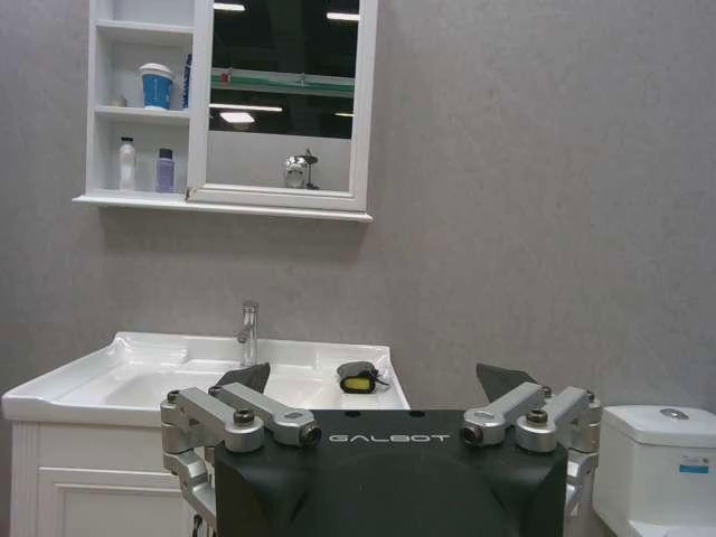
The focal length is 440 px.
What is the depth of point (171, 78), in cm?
119.3
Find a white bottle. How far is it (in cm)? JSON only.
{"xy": [128, 156], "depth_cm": 117.3}
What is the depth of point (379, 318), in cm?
130.3
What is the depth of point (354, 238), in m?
1.281
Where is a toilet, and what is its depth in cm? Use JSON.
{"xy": [655, 481], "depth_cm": 116.8}
